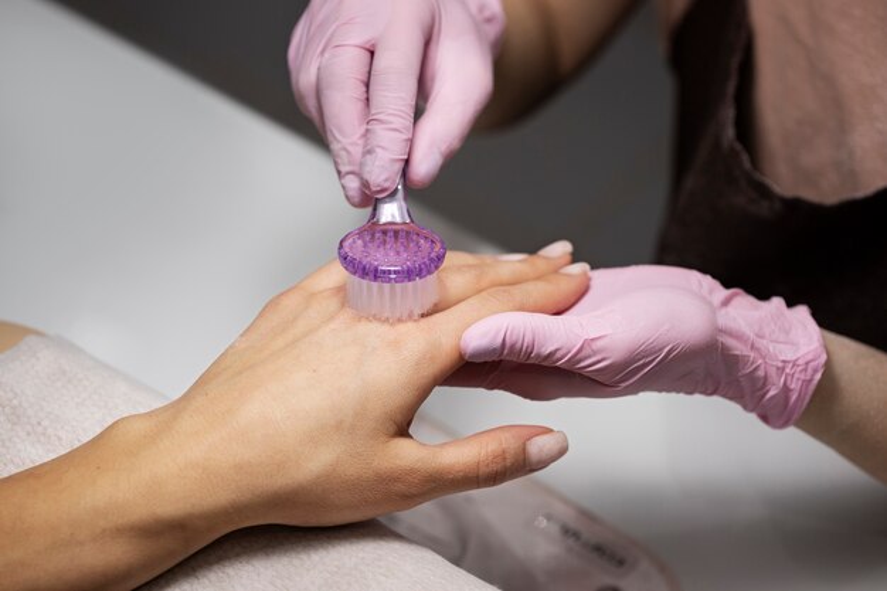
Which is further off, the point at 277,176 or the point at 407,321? The point at 277,176
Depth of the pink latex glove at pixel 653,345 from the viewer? Roughly 63.6 cm
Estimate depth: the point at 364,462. Roughly 60.5 cm
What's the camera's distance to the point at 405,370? Roughly 61.7 cm
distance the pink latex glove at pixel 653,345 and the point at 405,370 Roughly 10.4 cm
